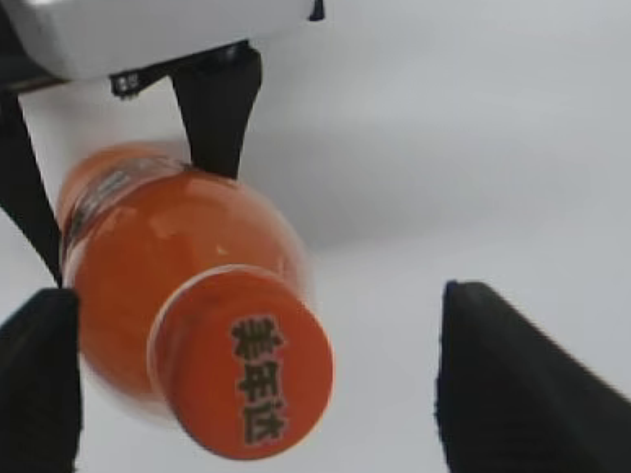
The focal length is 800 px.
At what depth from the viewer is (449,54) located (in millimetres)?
395

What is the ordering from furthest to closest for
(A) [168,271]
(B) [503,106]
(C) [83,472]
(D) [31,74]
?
(B) [503,106] → (C) [83,472] → (D) [31,74] → (A) [168,271]

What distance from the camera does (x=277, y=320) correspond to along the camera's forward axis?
0.137 meters

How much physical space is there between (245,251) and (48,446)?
0.080 meters

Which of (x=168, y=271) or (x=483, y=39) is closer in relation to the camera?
(x=168, y=271)

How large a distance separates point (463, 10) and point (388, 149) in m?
0.078

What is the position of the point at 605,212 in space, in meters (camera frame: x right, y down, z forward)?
(0.153, -0.013, 0.433)

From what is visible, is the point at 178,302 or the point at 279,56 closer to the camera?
the point at 178,302

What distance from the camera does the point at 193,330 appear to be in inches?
5.30

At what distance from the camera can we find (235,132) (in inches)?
10.73

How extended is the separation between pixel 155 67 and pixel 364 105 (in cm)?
16.6

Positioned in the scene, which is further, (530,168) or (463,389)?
(530,168)

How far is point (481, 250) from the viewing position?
16.30 inches

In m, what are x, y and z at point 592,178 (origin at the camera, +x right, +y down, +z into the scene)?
(0.145, -0.031, 0.428)

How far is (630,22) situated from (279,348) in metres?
0.358

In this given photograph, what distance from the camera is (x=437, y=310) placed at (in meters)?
0.410

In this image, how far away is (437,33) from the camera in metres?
0.391

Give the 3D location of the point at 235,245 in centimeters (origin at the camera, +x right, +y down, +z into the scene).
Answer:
(-1.8, 0.2, 17.7)

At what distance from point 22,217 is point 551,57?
0.928ft

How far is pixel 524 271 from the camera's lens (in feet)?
1.387

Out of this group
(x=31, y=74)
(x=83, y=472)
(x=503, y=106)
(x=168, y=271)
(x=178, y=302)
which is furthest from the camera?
(x=503, y=106)

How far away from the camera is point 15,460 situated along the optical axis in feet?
0.299

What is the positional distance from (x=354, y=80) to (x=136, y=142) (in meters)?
0.109
